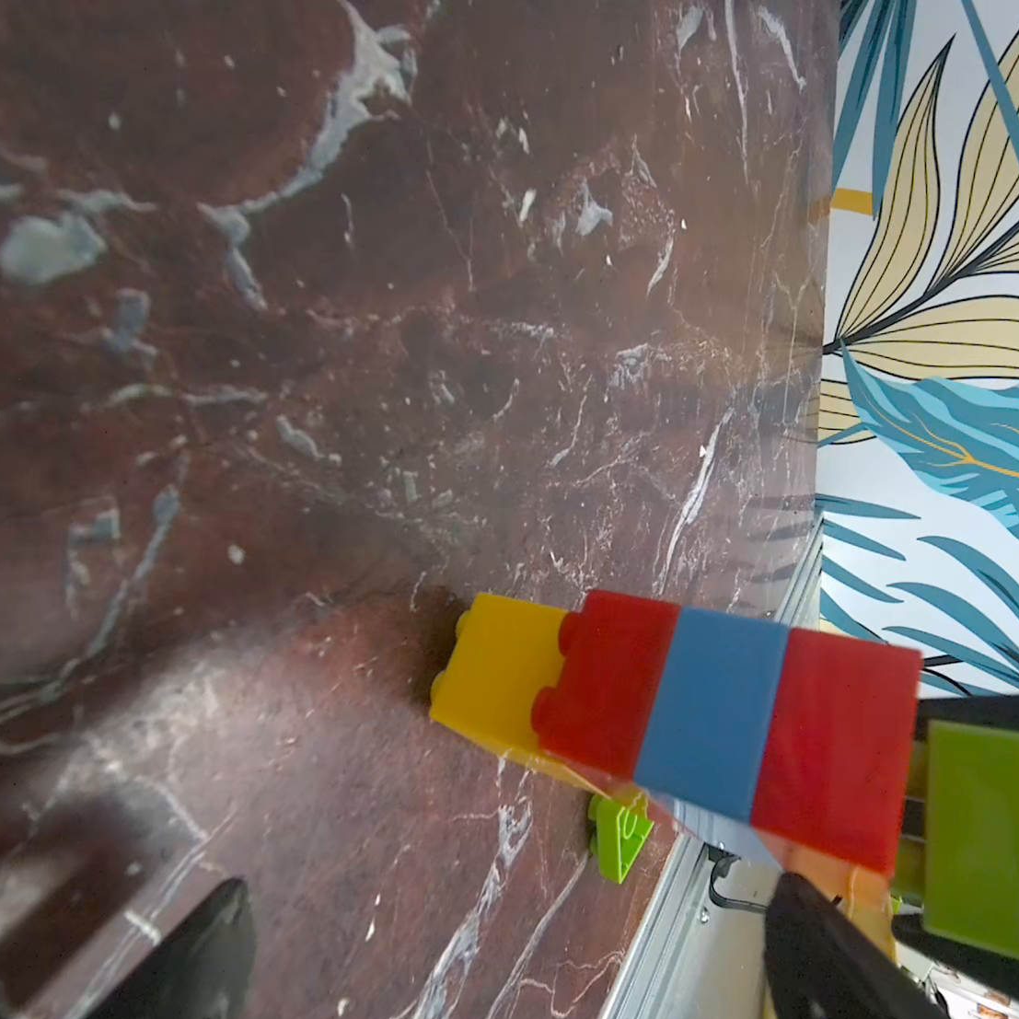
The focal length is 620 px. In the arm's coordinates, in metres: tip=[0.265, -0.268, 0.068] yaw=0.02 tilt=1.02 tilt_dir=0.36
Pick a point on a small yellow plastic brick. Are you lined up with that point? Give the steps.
Small yellow plastic brick: at (508, 634)
Going straight down, the gripper lands at: (291, 795)
Gap right in the image ≈ 0.040 m
Gap up in the image ≈ 0.024 m
Image right, in the arm's axes = (cos(yaw), sin(yaw)) = (cos(0.02), sin(0.02)) = (1.000, 0.020)
Image up, in the arm's axes = (-sin(yaw), cos(yaw)) = (-0.020, 1.000)
Move = gap right × image right + gap up × image up = 0.040 × (1.000, 0.020) + 0.024 × (-0.020, 1.000) = (0.040, 0.025) m
New position = tip + move = (0.265, -0.268) + (0.040, 0.025) = (0.305, -0.243) m
Distance to move = √(0.040² + 0.025²) = 0.047 m
Lined up (within 0.02 m)? 0.047 ≥ 0.02, so no
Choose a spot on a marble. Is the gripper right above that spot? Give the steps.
Marble: at (165, 335)
Going straight down, the gripper lands at: (291, 795)
Gap right in the image ≈ -0.017 m
Gap up in the image ≈ 0.080 m
Image right, in the arm's axes = (cos(yaw), sin(yaw)) = (cos(0.02), sin(0.02)) = (1.000, 0.020)
Image up, in the arm's axes = (-sin(yaw), cos(yaw)) = (-0.020, 1.000)
Move = gap right × image right + gap up × image up = -0.017 × (1.000, 0.020) + 0.080 × (-0.020, 1.000) = (-0.019, 0.080) m
New position = tip + move = (0.265, -0.268) + (-0.019, 0.080) = (0.246, -0.188) m
Distance to move = √((-0.019)² + 0.080²) = 0.082 m
Lined up (within 0.02 m)? 0.082 ≥ 0.02, so no
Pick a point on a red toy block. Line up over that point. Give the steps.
Red toy block: at (827, 799)
Going straight down, the gripper lands at: (291, 795)
Gap right in the image ≈ 0.025 m
Gap up in the image ≈ 0.015 m
Image right, in the arm's axes = (cos(yaw), sin(yaw)) = (cos(0.02), sin(0.02)) = (1.000, 0.020)
Image up, in the arm's axes = (-sin(yaw), cos(yaw)) = (-0.020, 1.000)
Move = gap right × image right + gap up × image up = 0.025 × (1.000, 0.020) + 0.015 × (-0.020, 1.000) = (0.025, 0.015) m
New position = tip + move = (0.265, -0.268) + (0.025, 0.015) = (0.290, -0.253) m
Distance to move = √(0.025² + 0.015²) = 0.029 m
Lined up already (within 0.02 m)? 0.029 ≥ 0.02, so no
